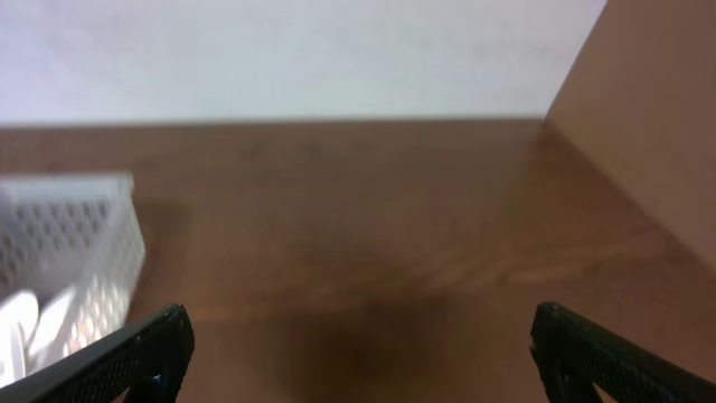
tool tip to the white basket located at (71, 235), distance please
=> About 14.7 inches
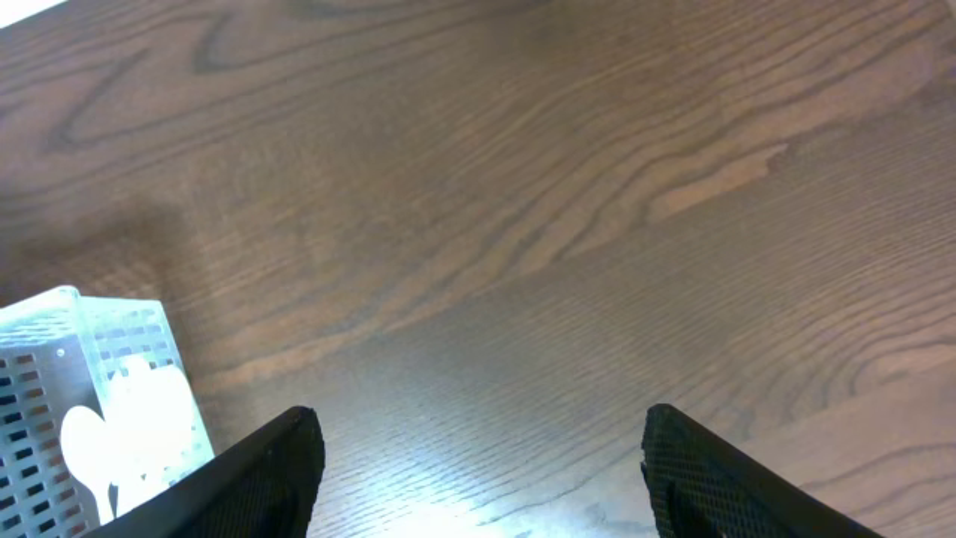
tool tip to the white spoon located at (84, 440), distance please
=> About 16.2 inches
